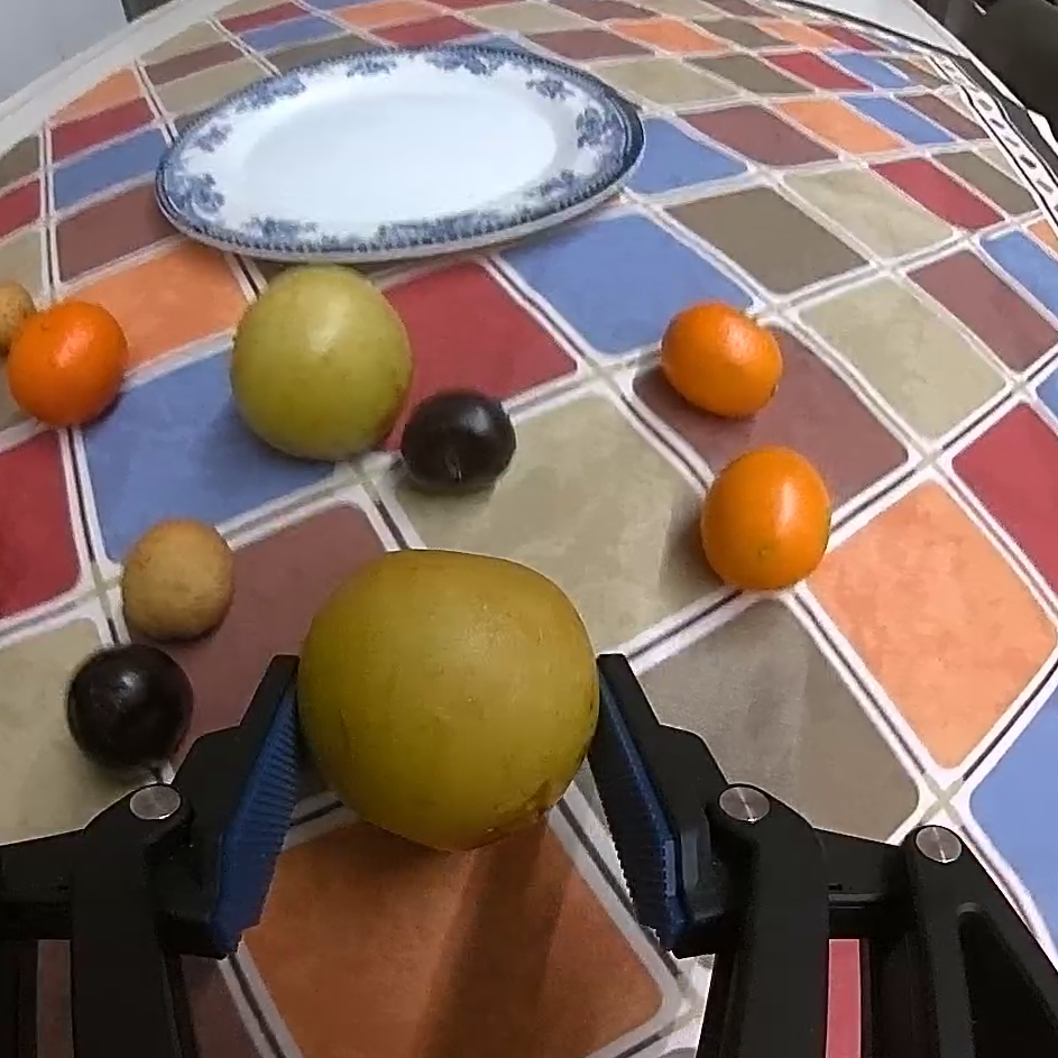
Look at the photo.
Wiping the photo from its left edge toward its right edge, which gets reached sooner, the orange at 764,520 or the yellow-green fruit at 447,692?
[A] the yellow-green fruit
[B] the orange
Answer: [A]
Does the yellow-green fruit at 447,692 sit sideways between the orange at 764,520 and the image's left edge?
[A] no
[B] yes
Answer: [B]
